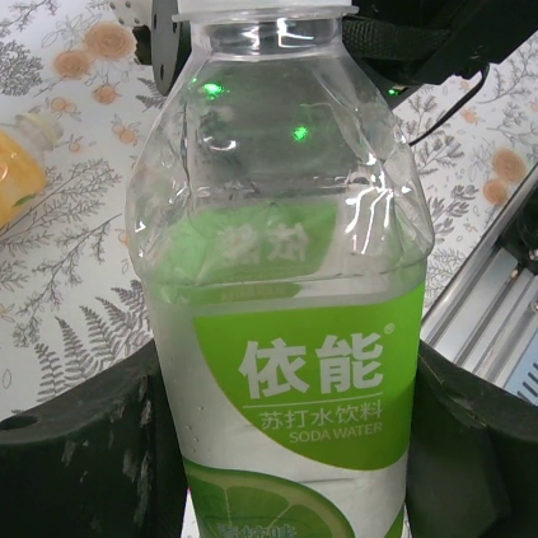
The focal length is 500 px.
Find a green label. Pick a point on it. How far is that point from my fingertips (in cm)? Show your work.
Where the fingertips would meet: at (293, 329), depth ≈ 14.9 cm
Green label: at (321, 377), depth ≈ 9.0 cm
Ahead = object depth − fingertip depth = 9.0 − 14.9 = -5.9 cm
Right of the fingertips ≈ 0.5 cm
Down from the fingertips ≈ 0.1 cm
Distance = √(ahead² + right² + down²) = √((-5.9)² + 0.5² + 0.1²) = 5.9 cm
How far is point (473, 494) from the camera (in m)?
0.07
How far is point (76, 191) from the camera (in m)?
0.39
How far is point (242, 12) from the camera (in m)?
0.09
